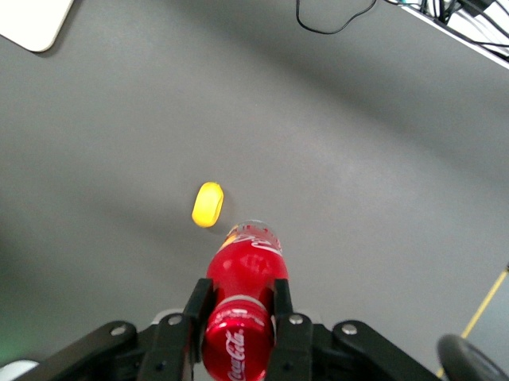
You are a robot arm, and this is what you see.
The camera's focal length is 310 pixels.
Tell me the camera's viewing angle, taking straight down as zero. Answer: about 4 deg
